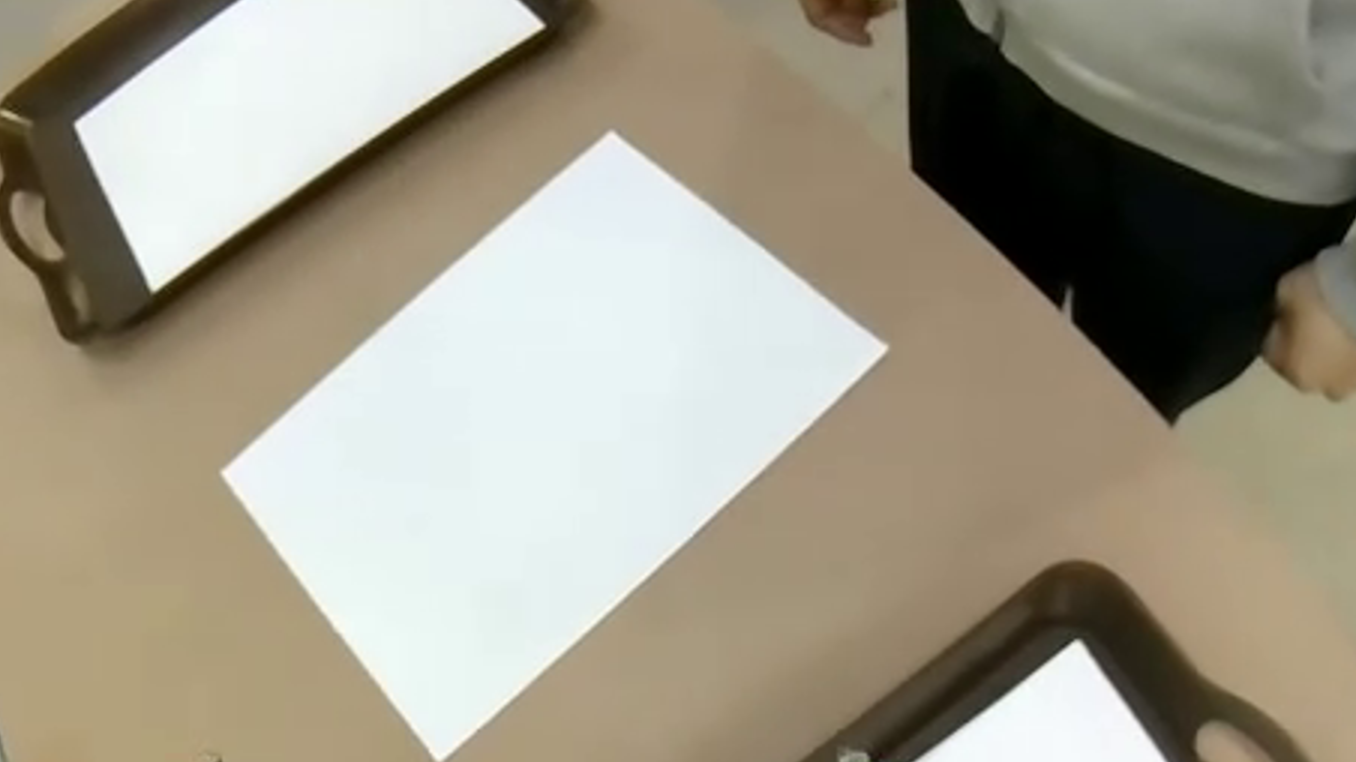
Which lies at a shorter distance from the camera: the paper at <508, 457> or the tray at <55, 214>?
The paper.
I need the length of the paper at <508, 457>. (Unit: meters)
0.293 meters.
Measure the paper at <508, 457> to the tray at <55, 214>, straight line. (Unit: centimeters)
39.4 centimeters.
